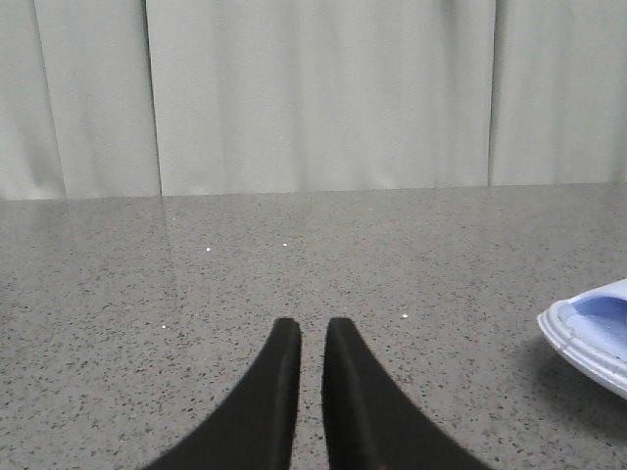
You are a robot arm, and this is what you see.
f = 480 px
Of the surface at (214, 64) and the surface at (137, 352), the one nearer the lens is the surface at (137, 352).
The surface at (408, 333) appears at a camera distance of 31.6 cm.
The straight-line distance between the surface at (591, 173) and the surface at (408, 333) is 51.1 cm.
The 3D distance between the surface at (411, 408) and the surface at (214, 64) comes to 55.9 cm.
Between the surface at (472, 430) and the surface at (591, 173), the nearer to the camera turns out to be the surface at (472, 430).
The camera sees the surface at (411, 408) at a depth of 7.7 cm.
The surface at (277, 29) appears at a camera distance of 58.5 cm.
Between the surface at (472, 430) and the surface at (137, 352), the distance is 19.8 cm.
